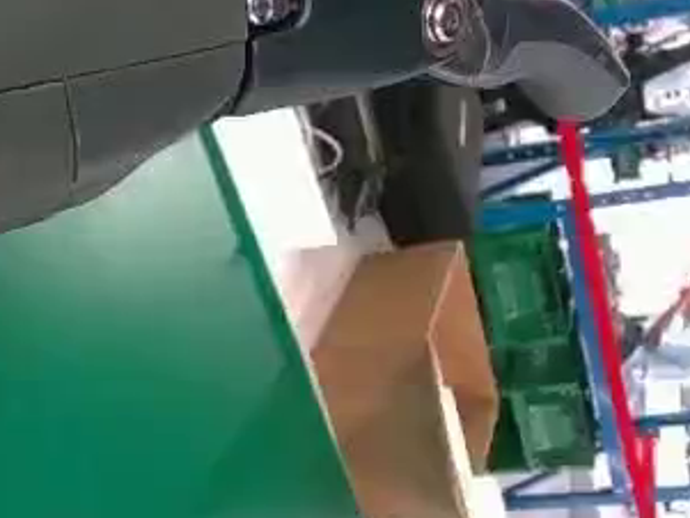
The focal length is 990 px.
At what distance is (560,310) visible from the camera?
280.5 centimetres

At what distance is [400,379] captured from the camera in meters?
0.890

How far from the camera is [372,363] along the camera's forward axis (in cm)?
89.1

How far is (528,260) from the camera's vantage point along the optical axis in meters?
2.744
